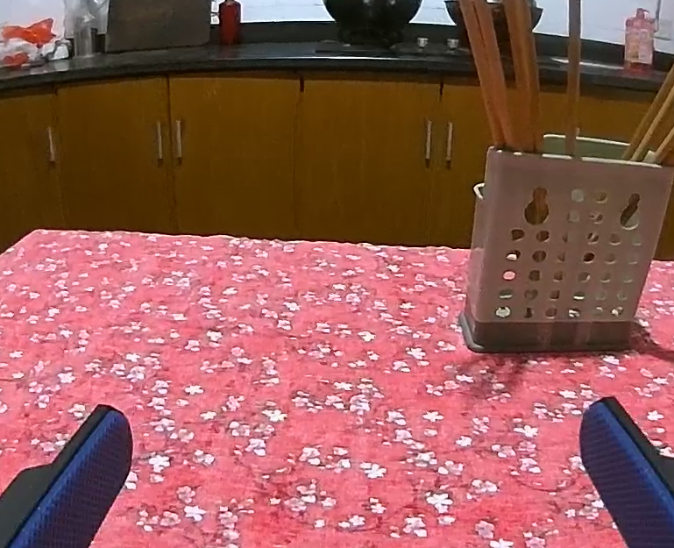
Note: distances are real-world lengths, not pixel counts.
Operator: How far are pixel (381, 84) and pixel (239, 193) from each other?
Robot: That's roughly 0.51 m.
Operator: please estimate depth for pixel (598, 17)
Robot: It's 1.77 m away.
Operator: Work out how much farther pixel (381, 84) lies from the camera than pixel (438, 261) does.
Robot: By about 0.89 m.
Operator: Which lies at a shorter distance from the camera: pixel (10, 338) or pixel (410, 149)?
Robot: Pixel (10, 338) is closer to the camera.
